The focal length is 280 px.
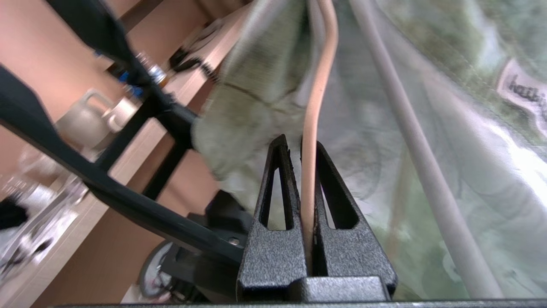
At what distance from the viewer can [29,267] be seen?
0.641 meters

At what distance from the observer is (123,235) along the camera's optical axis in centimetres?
109.5

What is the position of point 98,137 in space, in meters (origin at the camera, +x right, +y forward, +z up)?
(-0.556, 0.857, 0.053)

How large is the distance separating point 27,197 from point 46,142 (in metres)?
0.868

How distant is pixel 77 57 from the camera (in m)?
0.932

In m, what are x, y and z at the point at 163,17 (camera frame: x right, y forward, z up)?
(-0.499, 1.220, 0.612)

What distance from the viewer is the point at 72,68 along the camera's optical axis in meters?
0.920

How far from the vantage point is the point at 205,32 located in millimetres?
1315

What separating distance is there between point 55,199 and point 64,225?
0.437ft

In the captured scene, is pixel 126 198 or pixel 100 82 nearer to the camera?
pixel 126 198

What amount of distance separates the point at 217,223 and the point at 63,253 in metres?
0.640

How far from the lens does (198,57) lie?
1052 mm

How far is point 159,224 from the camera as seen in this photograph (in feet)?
0.656

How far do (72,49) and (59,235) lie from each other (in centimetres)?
62.6

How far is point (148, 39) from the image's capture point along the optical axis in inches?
45.85

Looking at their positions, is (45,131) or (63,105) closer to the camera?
(45,131)

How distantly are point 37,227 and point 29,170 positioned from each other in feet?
0.648

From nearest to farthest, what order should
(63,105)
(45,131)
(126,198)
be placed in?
(45,131) → (126,198) → (63,105)

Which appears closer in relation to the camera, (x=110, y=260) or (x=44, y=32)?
(x=44, y=32)

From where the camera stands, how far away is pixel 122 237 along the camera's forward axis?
109.3 cm

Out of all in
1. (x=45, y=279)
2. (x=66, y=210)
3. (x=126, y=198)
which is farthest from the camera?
(x=66, y=210)

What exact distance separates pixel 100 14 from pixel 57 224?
2.473ft

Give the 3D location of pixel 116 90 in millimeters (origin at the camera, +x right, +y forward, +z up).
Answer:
(-598, 1029, 239)
